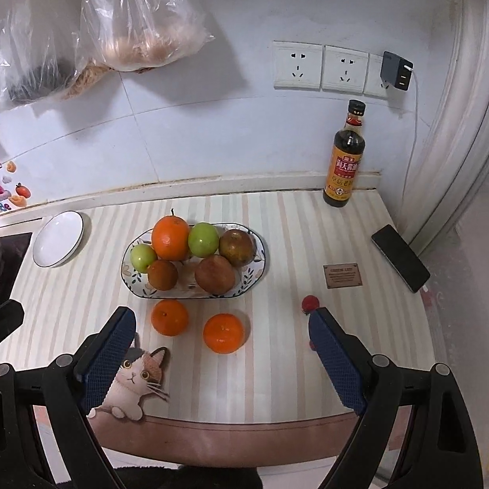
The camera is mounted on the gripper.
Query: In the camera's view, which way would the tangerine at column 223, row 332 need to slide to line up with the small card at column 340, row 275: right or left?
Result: right
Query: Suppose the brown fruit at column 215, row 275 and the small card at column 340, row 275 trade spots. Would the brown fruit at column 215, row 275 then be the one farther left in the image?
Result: no
